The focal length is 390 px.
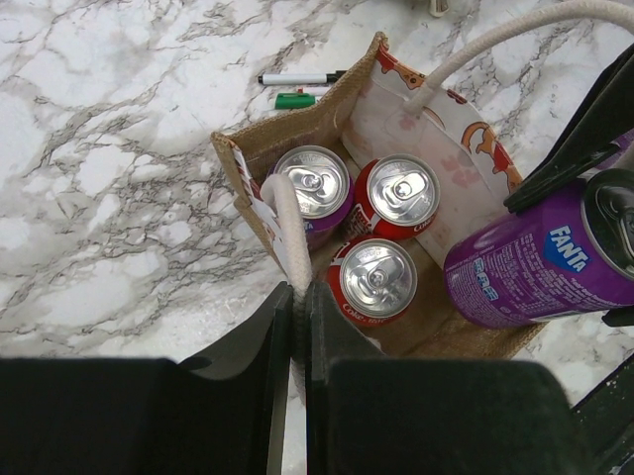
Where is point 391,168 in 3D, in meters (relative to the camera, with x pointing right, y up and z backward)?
(0.051, 0.053, -0.280)

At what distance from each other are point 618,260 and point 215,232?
0.311 metres

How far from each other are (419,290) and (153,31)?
384mm

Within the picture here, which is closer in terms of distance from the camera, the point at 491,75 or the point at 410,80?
the point at 410,80

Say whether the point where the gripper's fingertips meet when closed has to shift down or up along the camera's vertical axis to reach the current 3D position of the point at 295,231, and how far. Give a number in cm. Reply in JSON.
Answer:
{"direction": "up", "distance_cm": 2.3}

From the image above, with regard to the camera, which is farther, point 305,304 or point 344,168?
point 344,168

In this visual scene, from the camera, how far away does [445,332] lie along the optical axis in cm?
35.2

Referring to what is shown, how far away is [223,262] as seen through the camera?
36.9cm

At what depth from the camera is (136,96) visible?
1.280 ft

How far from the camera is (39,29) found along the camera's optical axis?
0.393 metres

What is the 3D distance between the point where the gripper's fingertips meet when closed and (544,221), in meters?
0.114

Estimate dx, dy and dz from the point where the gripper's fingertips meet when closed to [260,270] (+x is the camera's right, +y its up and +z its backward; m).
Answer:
(-0.050, -0.008, -0.221)

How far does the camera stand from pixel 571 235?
0.538 ft

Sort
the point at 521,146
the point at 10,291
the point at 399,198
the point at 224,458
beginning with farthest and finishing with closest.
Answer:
the point at 521,146 > the point at 10,291 > the point at 399,198 > the point at 224,458

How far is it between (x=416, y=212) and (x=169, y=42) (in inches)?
12.72

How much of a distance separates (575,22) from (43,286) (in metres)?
0.646

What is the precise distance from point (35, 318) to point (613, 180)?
433 mm

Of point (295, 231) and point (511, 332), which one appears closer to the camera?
point (295, 231)

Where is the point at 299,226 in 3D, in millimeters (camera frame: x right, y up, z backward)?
(-8, 6, -140)

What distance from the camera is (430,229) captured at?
0.354m

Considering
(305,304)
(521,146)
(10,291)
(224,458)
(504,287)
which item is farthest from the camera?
(521,146)

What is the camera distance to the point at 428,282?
378 millimetres

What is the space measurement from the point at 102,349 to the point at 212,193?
17.3 centimetres

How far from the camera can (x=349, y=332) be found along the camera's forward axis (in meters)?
0.094

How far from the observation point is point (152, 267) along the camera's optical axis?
0.361m

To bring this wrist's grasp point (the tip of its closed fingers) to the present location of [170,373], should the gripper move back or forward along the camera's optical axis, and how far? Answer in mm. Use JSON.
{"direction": "back", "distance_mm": 116}

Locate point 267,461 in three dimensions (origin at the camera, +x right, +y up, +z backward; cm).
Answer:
(-1.0, -4.3, -7.6)
